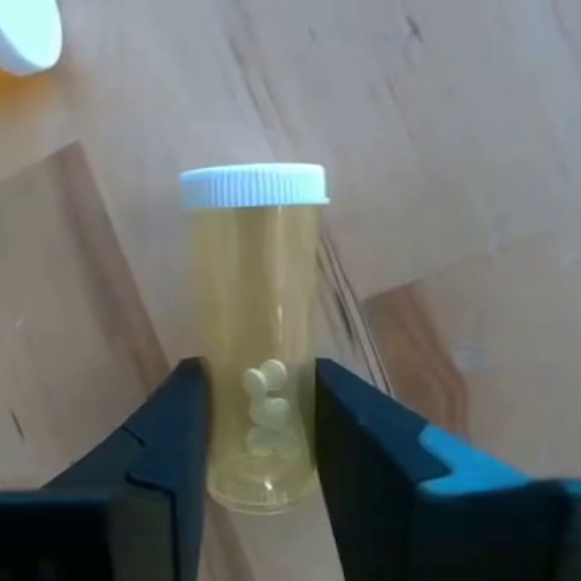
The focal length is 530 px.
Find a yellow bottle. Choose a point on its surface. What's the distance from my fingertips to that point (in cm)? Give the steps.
Where the fingertips would meet: pixel (264, 379), depth ~ 10.9 cm
Yellow bottle: pixel (255, 325), depth ~ 9.4 cm
Forward = object depth - fingertip depth = 9.4 - 10.9 = -1.5 cm
Right of the fingertips ~ -0.3 cm
Down from the fingertips ~ -1.2 cm
Straight-line distance = sqrt(forward**2 + right**2 + down**2) = sqrt((-1.5)**2 + (-0.3)**2 + (-1.2)**2) = 1.9 cm
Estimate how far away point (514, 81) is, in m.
0.090
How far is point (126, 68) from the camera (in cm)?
10.4
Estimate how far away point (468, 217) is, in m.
0.094
